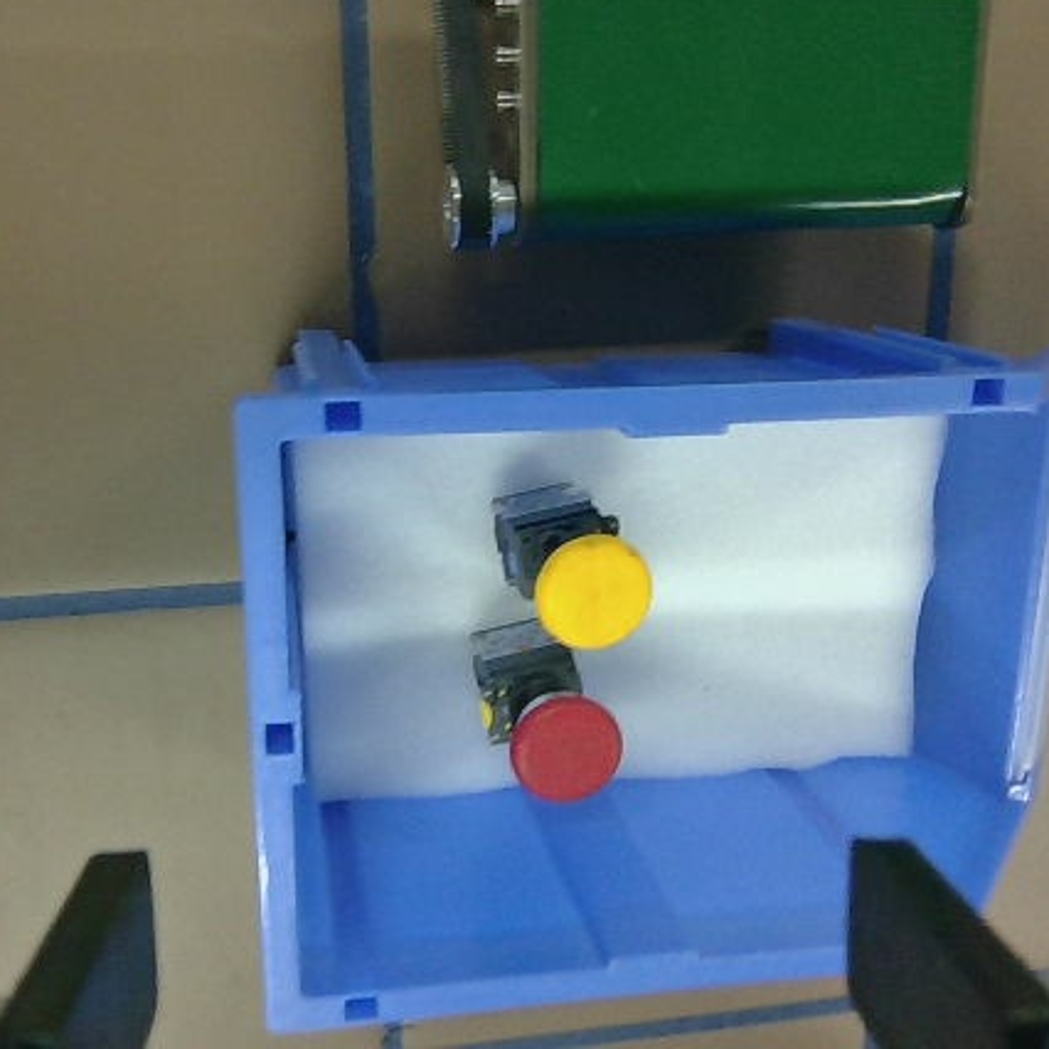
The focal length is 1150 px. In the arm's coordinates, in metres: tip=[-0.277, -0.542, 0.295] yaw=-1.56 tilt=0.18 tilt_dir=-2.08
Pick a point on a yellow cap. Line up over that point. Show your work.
Yellow cap: pixel (592, 587)
Going straight down, the gripper lands at: (326, 472)
Offset right in the picture: about 0.082 m
Offset up in the picture: about -0.031 m
Picture right, in the arm's axes = (cos(yaw), sin(yaw)) = (cos(-1.56), sin(-1.56)) = (0.011, -1.000)
Picture up, in the arm's axes = (-sin(yaw), cos(yaw)) = (1.000, 0.011)
Move = offset right * picture right + offset up * picture up = 0.082 * (0.011, -1.000) + (-0.031) * (1.000, 0.011) = (-0.030, -0.082) m
Goal = tip + move = (-0.277, -0.542) + (-0.030, -0.082) = (-0.307, -0.624) m
Distance to move = sqrt((-0.030)^2 + (-0.082)^2) = 0.087 m
Lined up before the move (within 0.02 m)? 0.087 >= 0.02, so no
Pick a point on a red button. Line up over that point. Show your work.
Red button: pixel (565, 739)
Going straight down, the gripper lands at: (326, 472)
Offset right in the picture: about 0.077 m
Offset up in the picture: about -0.092 m
Picture right, in the arm's axes = (cos(yaw), sin(yaw)) = (cos(-1.56), sin(-1.56)) = (0.011, -1.000)
Picture up, in the arm's axes = (-sin(yaw), cos(yaw)) = (1.000, 0.011)
Move = offset right * picture right + offset up * picture up = 0.077 * (0.011, -1.000) + (-0.092) * (1.000, 0.011) = (-0.091, -0.078) m
Goal = tip + move = (-0.277, -0.542) + (-0.091, -0.078) = (-0.368, -0.620) m
Distance to move = sqrt((-0.091)^2 + (-0.078)^2) = 0.120 m
Lined up before the move (within 0.02 m)? 0.120 >= 0.02, so no
